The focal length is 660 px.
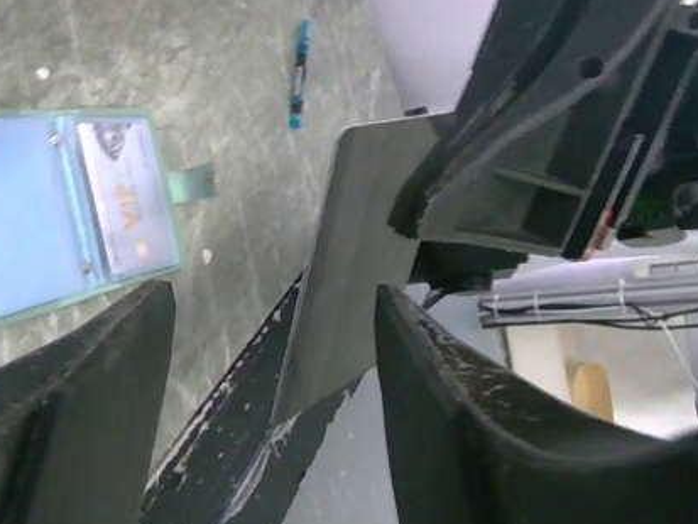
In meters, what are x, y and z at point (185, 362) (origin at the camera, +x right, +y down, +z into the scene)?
(-0.104, 0.063, 0.416)

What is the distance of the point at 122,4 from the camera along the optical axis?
400 millimetres

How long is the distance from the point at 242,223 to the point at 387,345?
15.07 inches

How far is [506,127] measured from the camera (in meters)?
0.199

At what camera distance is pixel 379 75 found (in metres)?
0.747

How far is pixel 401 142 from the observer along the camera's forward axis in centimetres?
17.0

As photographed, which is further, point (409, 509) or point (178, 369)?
point (178, 369)

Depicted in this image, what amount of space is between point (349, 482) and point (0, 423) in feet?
1.731

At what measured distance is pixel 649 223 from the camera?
348 millimetres

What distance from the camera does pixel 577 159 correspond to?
0.757 feet

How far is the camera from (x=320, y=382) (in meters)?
0.187

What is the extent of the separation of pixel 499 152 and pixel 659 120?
77 millimetres

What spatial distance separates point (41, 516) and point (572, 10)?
0.219 m

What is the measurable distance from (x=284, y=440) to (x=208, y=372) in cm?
9.3

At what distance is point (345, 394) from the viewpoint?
582 mm

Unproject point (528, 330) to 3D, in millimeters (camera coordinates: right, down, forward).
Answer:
(262, 99, 1007)

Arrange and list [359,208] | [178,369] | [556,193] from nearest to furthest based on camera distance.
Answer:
[359,208]
[556,193]
[178,369]

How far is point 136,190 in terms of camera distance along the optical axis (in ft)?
1.253

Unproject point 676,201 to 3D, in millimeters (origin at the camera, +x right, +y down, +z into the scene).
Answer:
(164, -31, 343)

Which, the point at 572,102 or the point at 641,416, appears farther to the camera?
the point at 641,416

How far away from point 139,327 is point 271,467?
0.387 m

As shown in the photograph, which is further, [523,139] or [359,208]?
[523,139]

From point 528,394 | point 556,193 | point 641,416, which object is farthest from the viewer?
point 641,416
